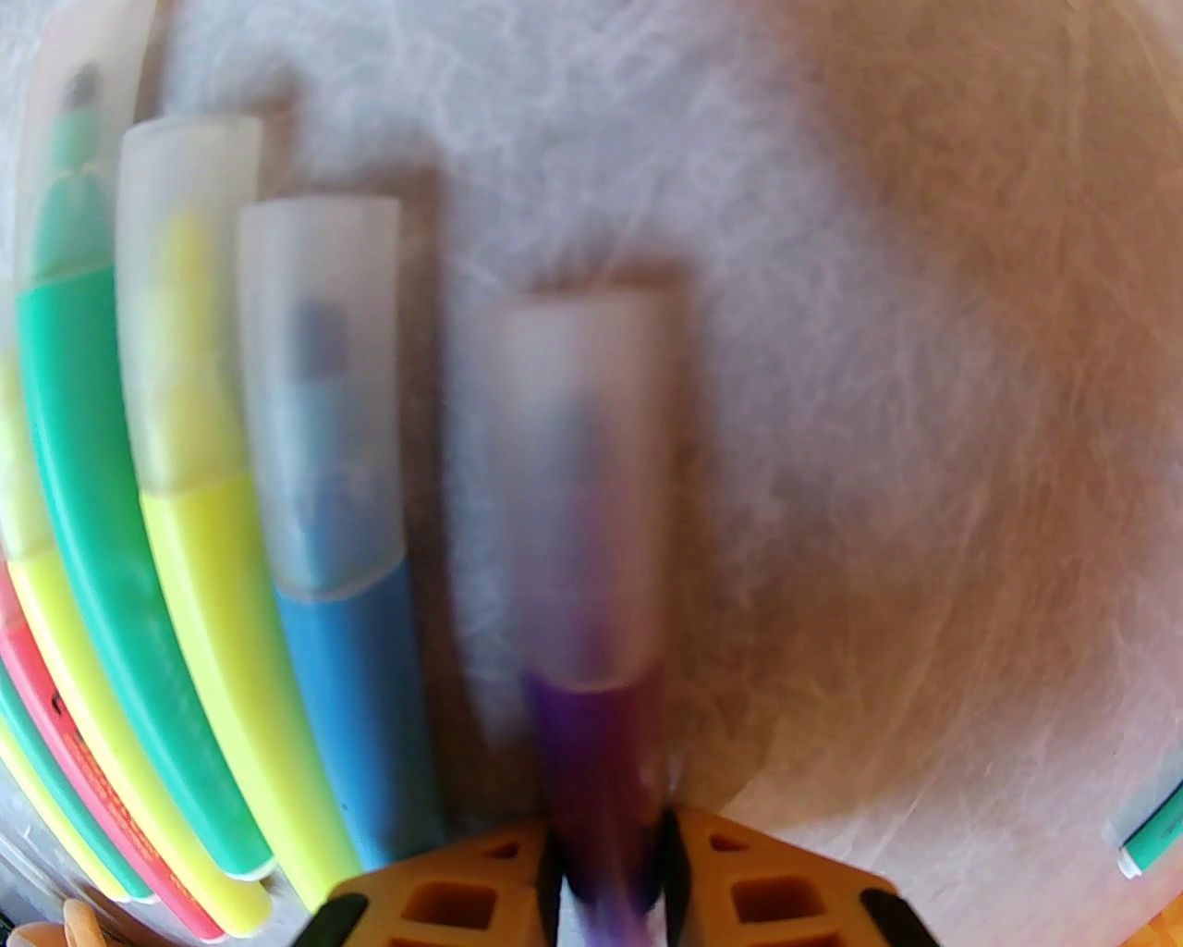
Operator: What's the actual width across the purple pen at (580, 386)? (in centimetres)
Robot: 1.6 centimetres, roughly.
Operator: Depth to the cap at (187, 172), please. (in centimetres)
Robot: The camera is 4.1 centimetres from the cap at (187, 172).
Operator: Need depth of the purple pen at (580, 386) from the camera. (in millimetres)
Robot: It's 57 millimetres away.
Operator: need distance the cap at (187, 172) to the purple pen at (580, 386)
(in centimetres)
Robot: Roughly 4.5 centimetres.
